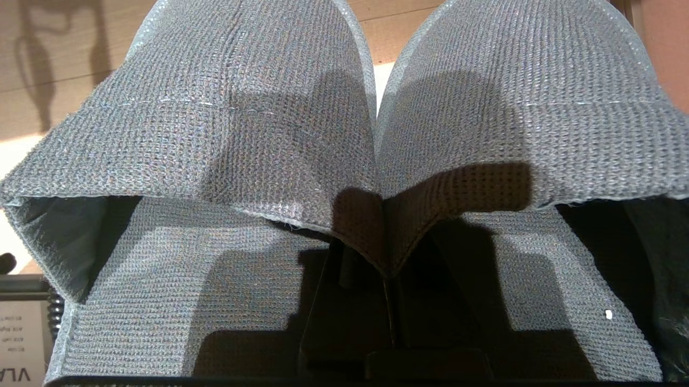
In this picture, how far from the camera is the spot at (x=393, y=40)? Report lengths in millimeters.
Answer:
Approximately 529 mm.
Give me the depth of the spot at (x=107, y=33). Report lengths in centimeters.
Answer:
Approximately 52.1 cm.
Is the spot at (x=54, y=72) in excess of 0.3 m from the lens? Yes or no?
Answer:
Yes.
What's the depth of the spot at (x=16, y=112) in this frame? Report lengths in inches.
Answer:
Approximately 20.9 in.
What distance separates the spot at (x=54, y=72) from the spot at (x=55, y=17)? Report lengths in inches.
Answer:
Approximately 3.1 in.
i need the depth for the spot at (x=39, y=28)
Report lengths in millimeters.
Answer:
Approximately 519 mm.
